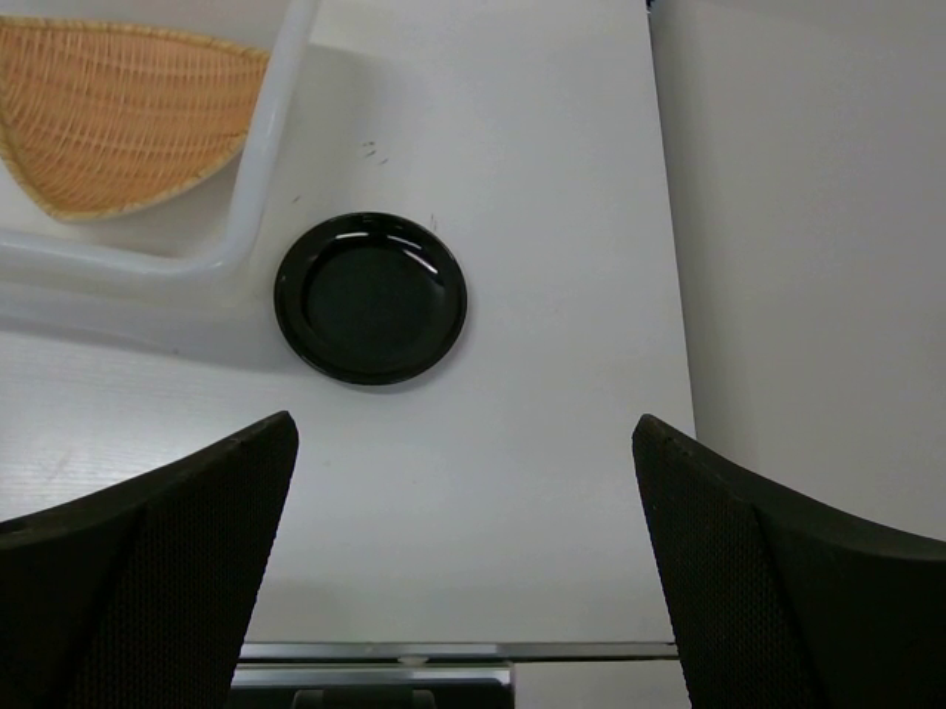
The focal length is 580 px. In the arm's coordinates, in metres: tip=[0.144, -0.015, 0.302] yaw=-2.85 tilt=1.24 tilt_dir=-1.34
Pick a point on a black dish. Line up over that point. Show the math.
Black dish: pixel (370, 294)
Going straight down, the gripper lands at: (408, 517)
Gap right in the image: about -0.040 m
Gap up in the image: about 0.167 m
Image right, in the arm's axes = (cos(yaw), sin(yaw)) = (cos(-2.85), sin(-2.85)) = (-0.958, -0.287)
Image up, in the arm's axes = (-sin(yaw), cos(yaw)) = (0.287, -0.958)
Move = gap right * image right + gap up * image up = -0.040 * (-0.958, -0.287) + 0.167 * (0.287, -0.958) = (0.086, -0.149) m
New position = tip + move = (0.144, -0.015) + (0.086, -0.149) = (0.230, -0.164) m
Length of the move = sqrt(0.086^2 + (-0.149)^2) = 0.172 m
Lined up to begin with (within 0.02 m)? 0.172 >= 0.02, so no
